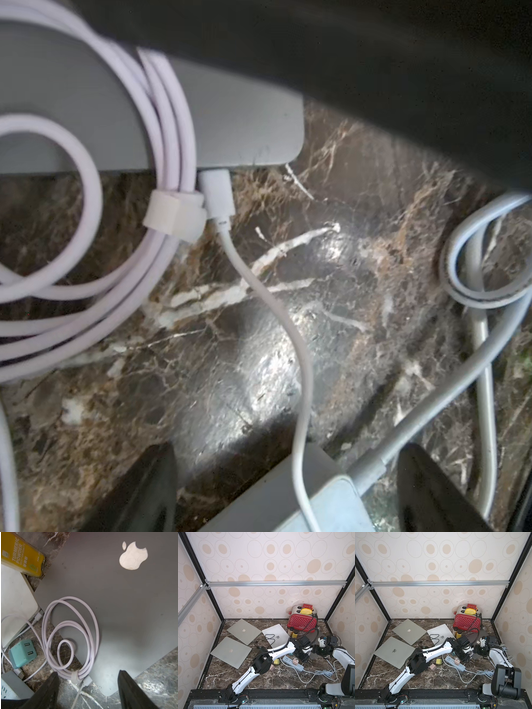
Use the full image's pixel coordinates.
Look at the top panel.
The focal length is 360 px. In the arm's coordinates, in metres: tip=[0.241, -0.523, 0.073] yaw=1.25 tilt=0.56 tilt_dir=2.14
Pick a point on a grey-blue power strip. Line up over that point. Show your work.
Grey-blue power strip: pixel (273, 529)
Spot straight below the gripper: (234, 389)
Offset right in the picture ≈ 0.006 m
Offset up in the picture ≈ -0.038 m
Picture right, in the arm's axes = (cos(yaw), sin(yaw)) = (cos(1.25), sin(1.25)) = (0.315, 0.949)
Picture up, in the arm's axes = (-sin(yaw), cos(yaw)) = (-0.949, 0.315)
Move = offset right × picture right + offset up × picture up = 0.006 × (0.315, 0.949) + (-0.038) × (-0.949, 0.315) = (0.038, -0.006) m
Goal = tip + move = (0.241, -0.523) + (0.038, -0.006) = (0.279, -0.529) m
Distance to move = √(0.038² + (-0.006)²) = 0.038 m
Lined up to begin with (within 0.02 m)? 0.038 ≥ 0.02, so no
